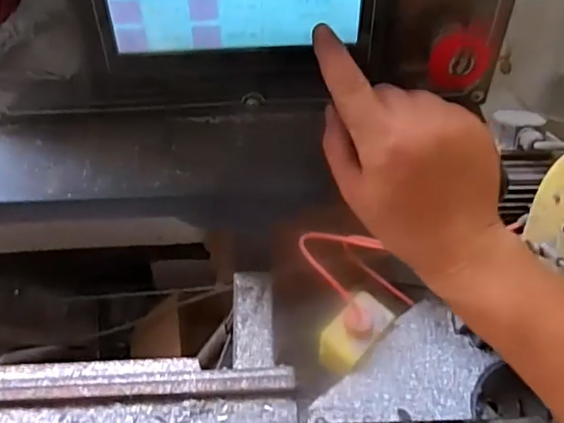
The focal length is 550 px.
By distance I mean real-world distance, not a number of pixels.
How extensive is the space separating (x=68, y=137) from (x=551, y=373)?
0.326 m

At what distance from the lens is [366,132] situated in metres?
0.298

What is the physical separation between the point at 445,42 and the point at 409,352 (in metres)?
0.551

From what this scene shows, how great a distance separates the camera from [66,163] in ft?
1.210

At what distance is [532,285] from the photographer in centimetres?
30.1

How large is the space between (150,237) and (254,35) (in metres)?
1.131

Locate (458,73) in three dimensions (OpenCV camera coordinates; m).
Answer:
(0.112, -0.090, 0.344)

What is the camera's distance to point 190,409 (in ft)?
2.491

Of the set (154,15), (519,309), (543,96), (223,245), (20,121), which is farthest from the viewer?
(223,245)

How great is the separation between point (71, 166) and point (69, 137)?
0.087 ft

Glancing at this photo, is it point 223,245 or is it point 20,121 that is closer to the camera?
point 20,121

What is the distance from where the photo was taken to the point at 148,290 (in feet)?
4.914

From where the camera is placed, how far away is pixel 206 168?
0.374m

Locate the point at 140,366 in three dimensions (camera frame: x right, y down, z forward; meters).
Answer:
(-0.198, 0.208, 0.805)

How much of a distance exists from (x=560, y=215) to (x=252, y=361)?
1.527ft

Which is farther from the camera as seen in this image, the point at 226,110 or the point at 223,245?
the point at 223,245

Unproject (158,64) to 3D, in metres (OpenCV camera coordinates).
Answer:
(-0.082, -0.098, 0.353)

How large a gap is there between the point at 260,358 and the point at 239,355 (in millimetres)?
31

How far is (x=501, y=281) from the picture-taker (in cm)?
30.1

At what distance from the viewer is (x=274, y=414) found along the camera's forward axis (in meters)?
0.765

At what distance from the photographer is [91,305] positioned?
1508 mm

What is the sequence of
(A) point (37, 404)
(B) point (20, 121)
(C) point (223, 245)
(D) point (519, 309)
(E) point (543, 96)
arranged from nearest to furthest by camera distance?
(D) point (519, 309) → (B) point (20, 121) → (A) point (37, 404) → (E) point (543, 96) → (C) point (223, 245)
